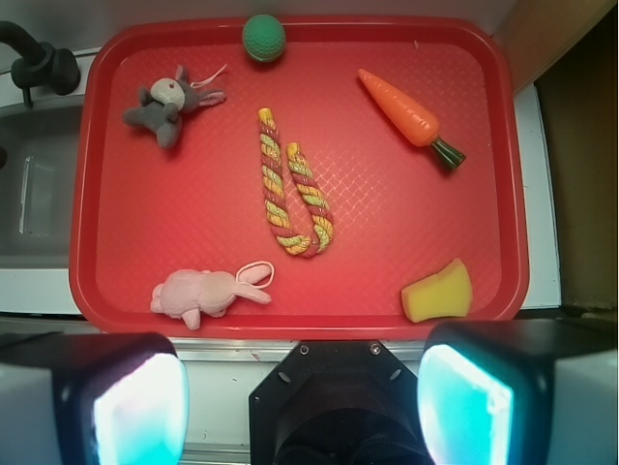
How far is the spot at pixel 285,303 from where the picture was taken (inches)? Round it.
12 inches
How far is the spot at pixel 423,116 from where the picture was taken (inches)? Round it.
12 inches
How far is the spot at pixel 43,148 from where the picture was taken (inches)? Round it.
14 inches
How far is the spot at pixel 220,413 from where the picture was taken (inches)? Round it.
12 inches
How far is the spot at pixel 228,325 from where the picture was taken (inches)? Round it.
12 inches
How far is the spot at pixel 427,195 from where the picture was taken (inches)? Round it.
12 inches
